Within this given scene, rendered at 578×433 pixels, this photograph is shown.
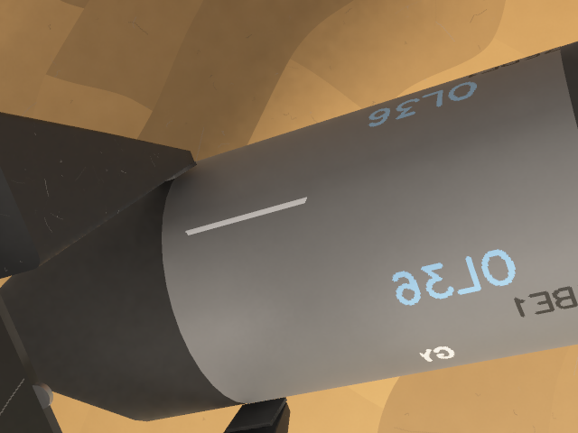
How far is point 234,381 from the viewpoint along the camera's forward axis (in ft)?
0.747

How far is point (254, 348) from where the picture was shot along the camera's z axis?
0.218 meters

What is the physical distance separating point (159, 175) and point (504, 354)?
9.9 centimetres

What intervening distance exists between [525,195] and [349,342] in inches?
2.29

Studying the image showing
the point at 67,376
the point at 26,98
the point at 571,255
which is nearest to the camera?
the point at 571,255

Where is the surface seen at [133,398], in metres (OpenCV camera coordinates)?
(-0.045, 0.053, 0.240)

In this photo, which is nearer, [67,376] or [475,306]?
[475,306]

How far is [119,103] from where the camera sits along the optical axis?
0.344 meters

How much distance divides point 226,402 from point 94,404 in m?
0.044

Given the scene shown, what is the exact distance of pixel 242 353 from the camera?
0.220 meters

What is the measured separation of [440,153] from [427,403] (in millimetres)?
166

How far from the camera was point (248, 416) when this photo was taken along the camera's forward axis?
250 mm

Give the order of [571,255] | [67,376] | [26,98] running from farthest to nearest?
[26,98] > [67,376] > [571,255]

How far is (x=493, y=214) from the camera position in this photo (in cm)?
18.8

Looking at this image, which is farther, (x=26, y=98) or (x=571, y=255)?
(x=26, y=98)

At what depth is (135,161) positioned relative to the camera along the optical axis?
0.655 feet

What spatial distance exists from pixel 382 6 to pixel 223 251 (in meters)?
0.173

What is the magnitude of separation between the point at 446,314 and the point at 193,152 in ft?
0.559

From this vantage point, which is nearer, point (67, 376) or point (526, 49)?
point (67, 376)

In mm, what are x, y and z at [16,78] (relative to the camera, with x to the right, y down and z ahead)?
(-114, -58, 345)

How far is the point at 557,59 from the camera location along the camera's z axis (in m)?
0.198

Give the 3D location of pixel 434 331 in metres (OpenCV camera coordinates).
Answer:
(0.036, 0.028, 0.203)

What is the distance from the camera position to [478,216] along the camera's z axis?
0.621 feet
